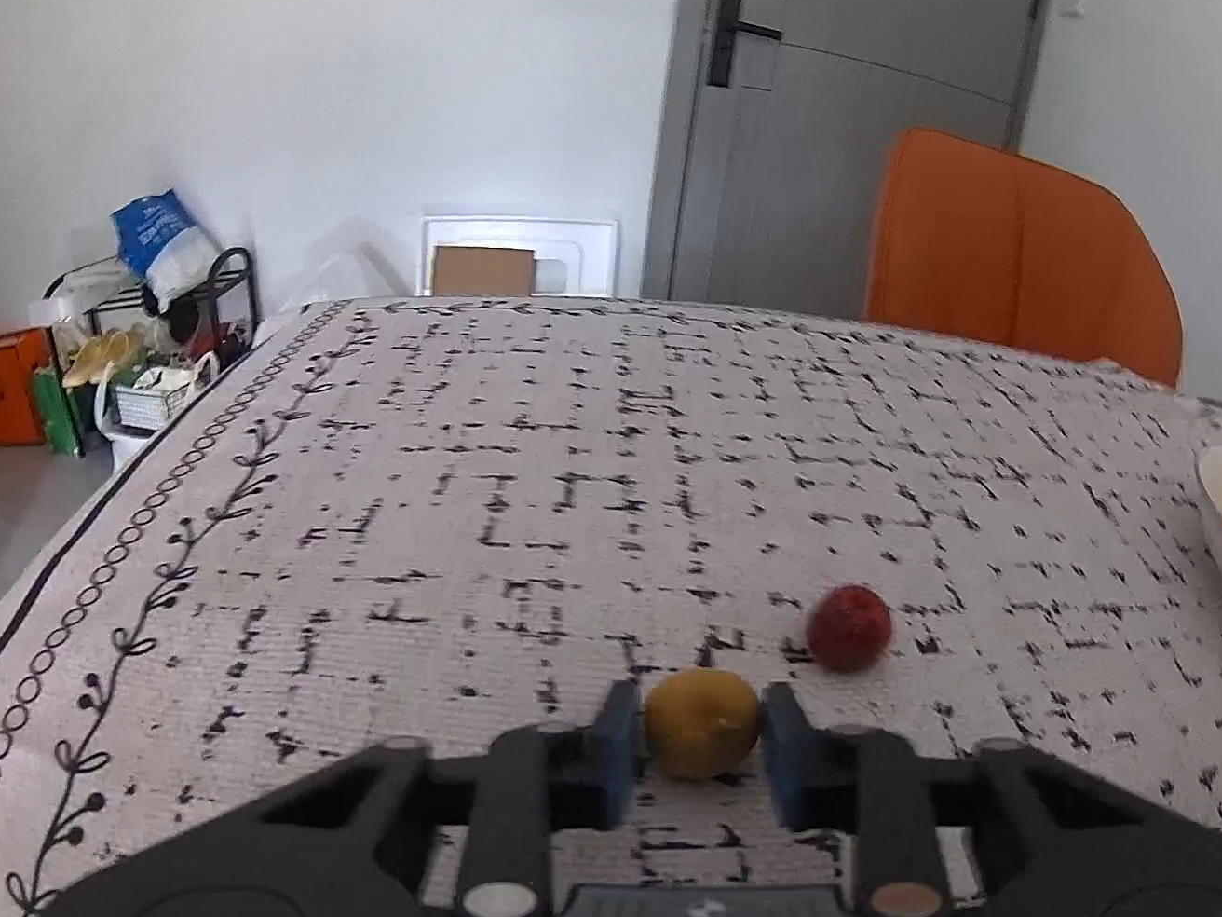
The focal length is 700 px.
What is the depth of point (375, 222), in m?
1.41
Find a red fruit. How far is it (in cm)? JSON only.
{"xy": [848, 627], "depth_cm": 18.8}
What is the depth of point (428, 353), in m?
0.33
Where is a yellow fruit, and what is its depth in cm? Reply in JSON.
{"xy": [701, 721], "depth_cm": 13.6}
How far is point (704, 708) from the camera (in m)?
0.14
